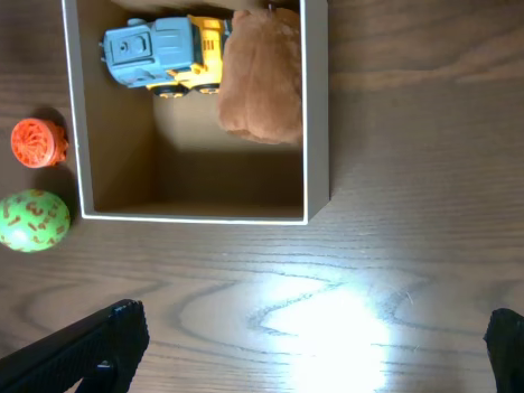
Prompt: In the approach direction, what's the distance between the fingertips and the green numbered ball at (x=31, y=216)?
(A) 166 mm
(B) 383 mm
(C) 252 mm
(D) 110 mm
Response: C

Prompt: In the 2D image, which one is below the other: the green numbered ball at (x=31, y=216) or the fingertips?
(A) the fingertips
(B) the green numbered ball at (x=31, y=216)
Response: A

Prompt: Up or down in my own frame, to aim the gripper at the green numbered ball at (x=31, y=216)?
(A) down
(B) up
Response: A

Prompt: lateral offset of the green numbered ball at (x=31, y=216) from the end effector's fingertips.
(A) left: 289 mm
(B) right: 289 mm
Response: A

